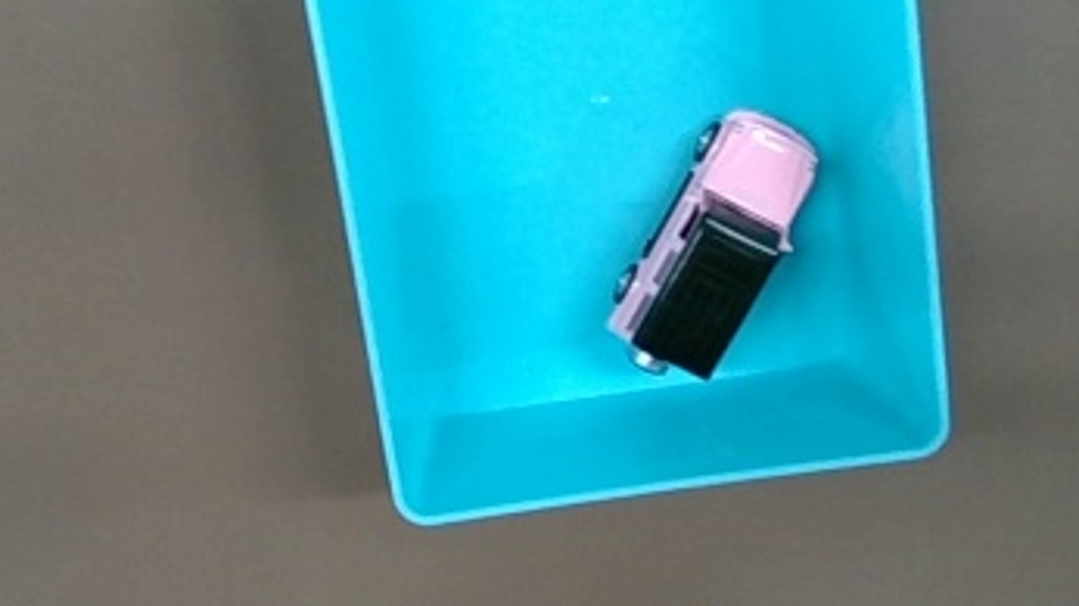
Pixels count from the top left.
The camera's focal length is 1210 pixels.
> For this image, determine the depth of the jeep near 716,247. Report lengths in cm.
55.4 cm.
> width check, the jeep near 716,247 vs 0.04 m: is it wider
Yes.
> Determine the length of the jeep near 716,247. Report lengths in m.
0.130 m.
